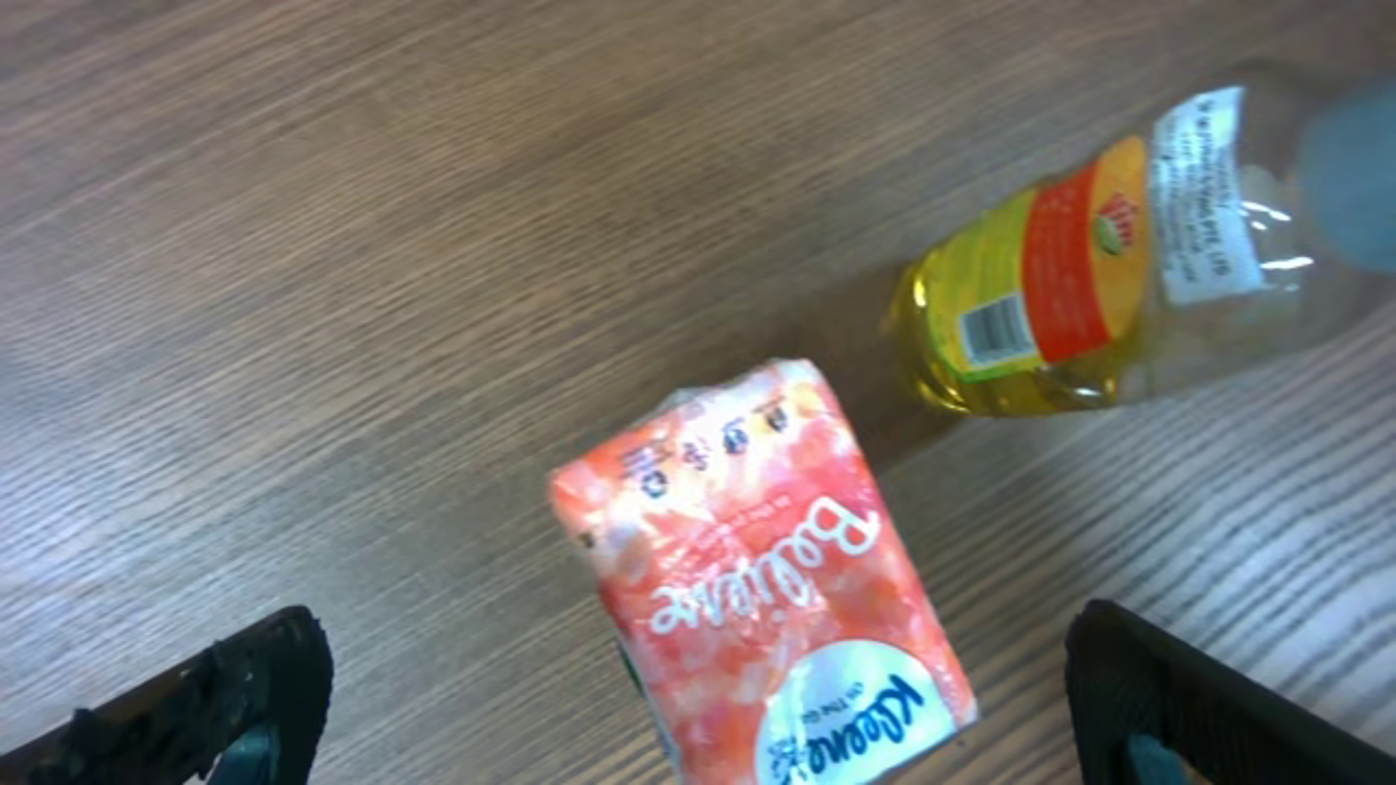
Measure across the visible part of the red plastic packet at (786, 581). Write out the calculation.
Actual size ≈ 5.1 cm
Edge pixels: (629, 655), (892, 532)
Size in the image = sqrt((892 - 629)^2 + (655 - 532)^2) = 290 px
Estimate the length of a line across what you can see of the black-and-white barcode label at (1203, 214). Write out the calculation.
Actual size ≈ 3.6 cm
Edge pixels: (1191, 98), (1213, 298)
Size in the image = sqrt((1213 - 1191)^2 + (298 - 98)^2) = 201 px
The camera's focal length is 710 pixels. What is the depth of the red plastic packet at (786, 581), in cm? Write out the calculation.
Depth = focal length * actual size / size in the image = 710 * 5.1 / 290 = 12.5 cm
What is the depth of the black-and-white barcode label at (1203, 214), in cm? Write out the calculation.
Depth = focal length * actual size / size in the image = 710 * 3.6 / 201 = 12.7 cm
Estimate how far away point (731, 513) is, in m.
0.124
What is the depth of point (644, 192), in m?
0.242
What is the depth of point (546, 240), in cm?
23.7
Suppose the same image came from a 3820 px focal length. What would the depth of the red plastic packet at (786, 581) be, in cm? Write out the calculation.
Depth = focal length * actual size / size in the image = 3820 * 5.1 / 290 = 67.2 cm
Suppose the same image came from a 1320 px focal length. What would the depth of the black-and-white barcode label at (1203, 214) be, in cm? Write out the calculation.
Depth = focal length * actual size / size in the image = 1320 * 3.6 / 201 = 23.6 cm
